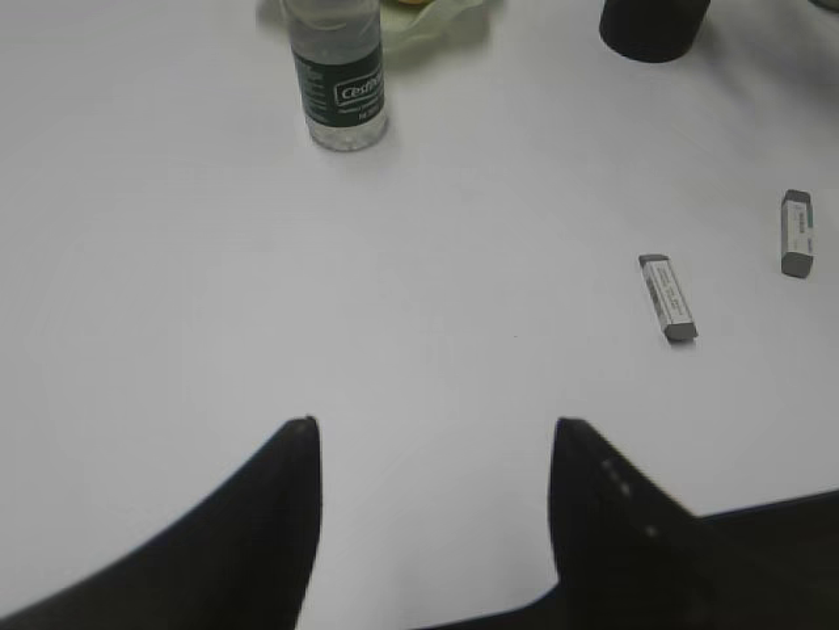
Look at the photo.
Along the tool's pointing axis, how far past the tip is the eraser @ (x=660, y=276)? about 281 millimeters
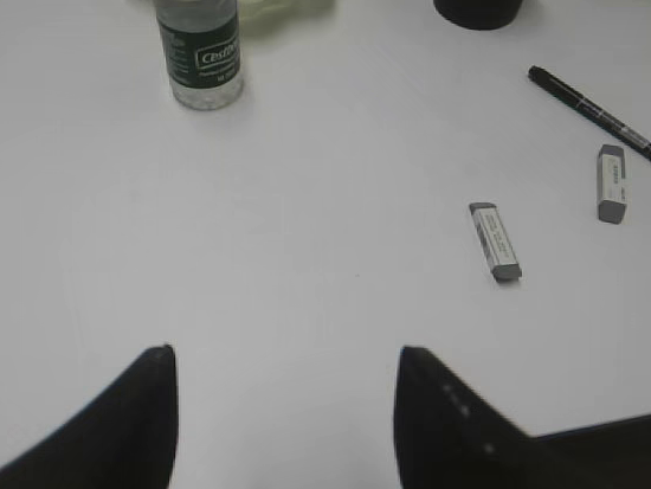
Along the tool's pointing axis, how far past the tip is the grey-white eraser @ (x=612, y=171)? about 315 millimeters
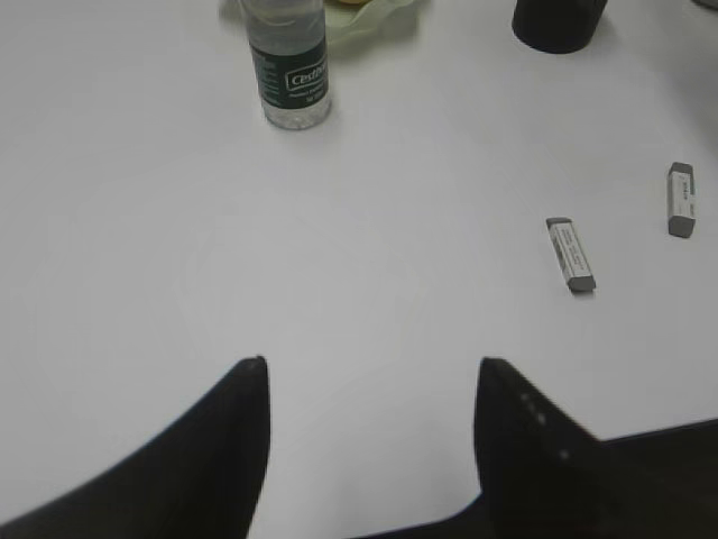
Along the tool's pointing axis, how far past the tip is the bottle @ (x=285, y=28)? about 318 millimeters
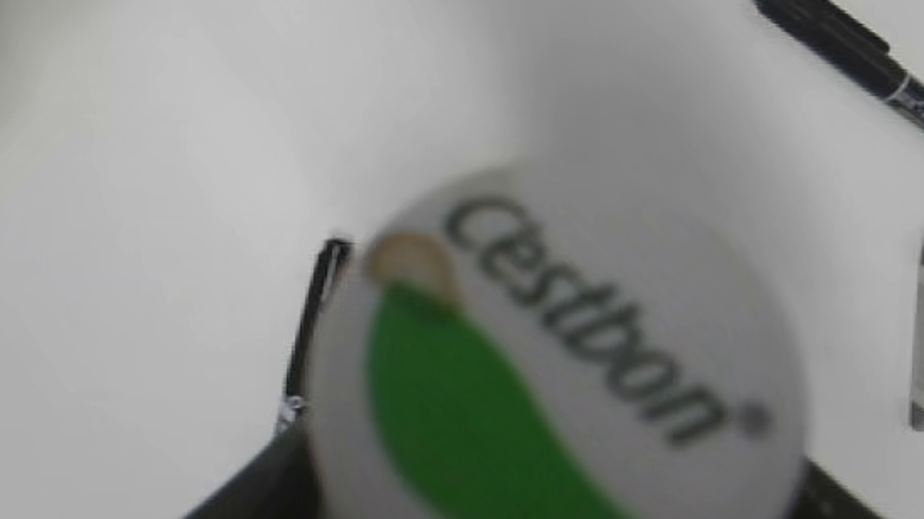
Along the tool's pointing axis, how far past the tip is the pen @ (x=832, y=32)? about 144 millimeters
